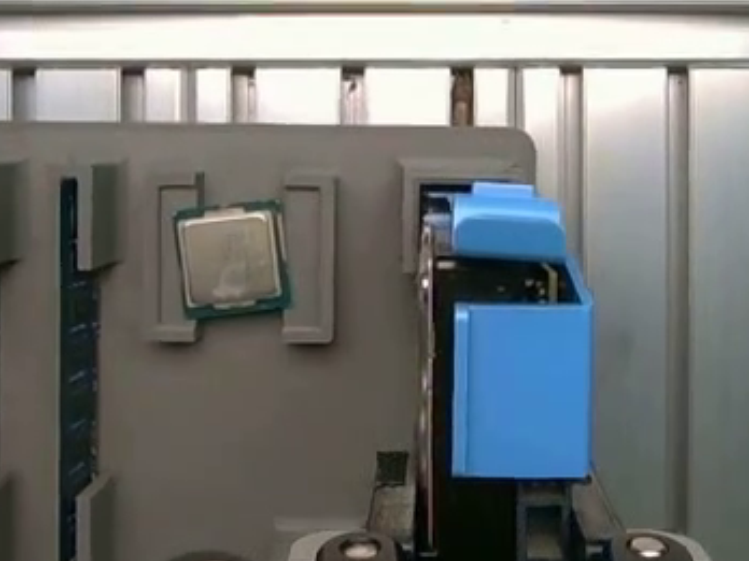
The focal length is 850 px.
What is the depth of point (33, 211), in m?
0.29
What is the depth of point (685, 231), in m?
0.32
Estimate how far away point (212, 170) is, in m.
0.30
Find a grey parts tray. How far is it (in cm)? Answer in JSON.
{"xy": [242, 424], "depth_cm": 30.3}
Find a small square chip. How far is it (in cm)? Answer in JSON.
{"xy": [233, 259], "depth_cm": 29.0}
